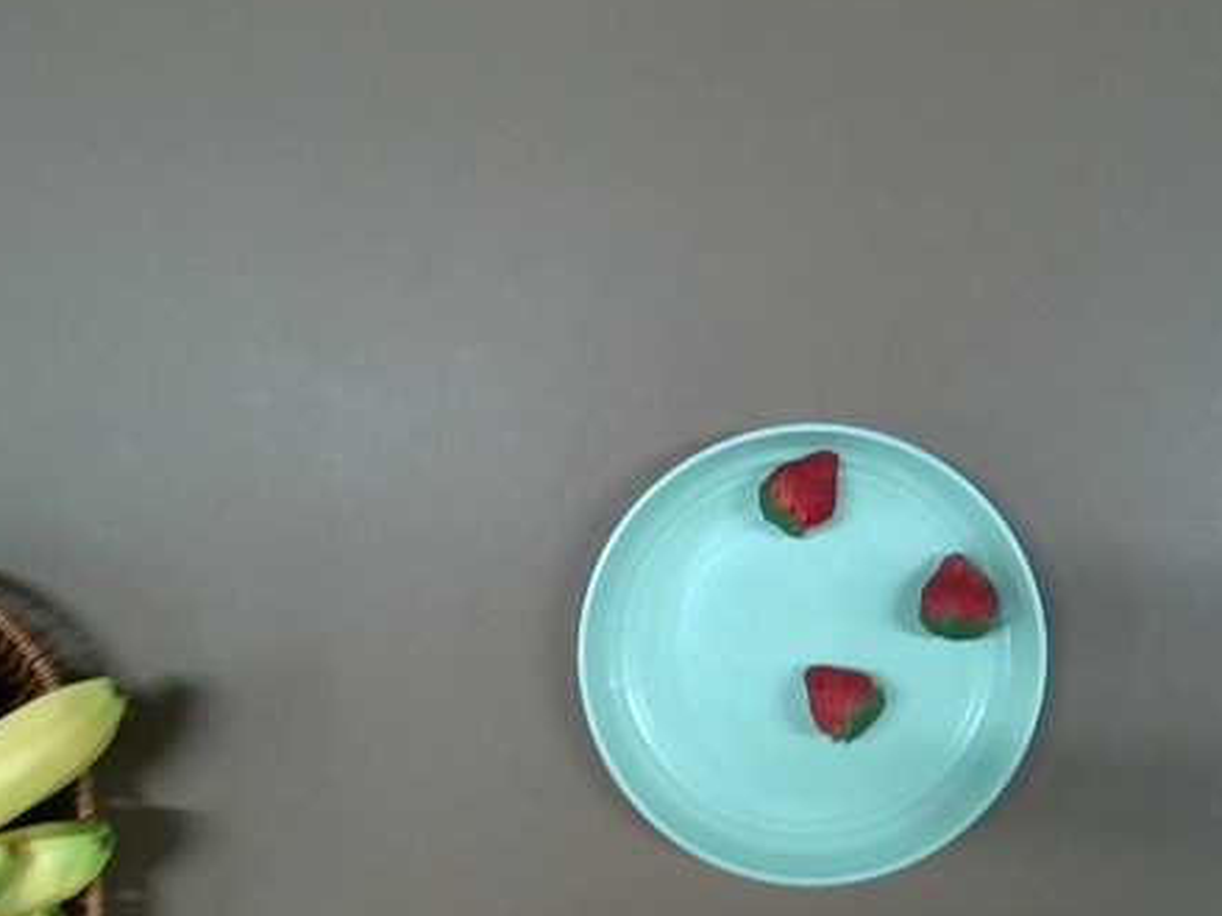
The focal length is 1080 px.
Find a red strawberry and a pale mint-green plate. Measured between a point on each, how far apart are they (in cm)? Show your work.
Red strawberry: at (800, 496), depth ~ 45.0 cm
Pale mint-green plate: at (705, 613), depth ~ 48.4 cm
Offset across the image ~ 6.2 cm
Depth offset = 48.4 - 45.0 = 3.4 cm
Total distance = sqrt(offset across the image**2 + depth offset**2) = sqrt(6.2**2 + 3.4**2) = 7.1 cm
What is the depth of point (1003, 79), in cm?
45.8
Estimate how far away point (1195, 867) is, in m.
0.483
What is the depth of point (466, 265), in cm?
48.1
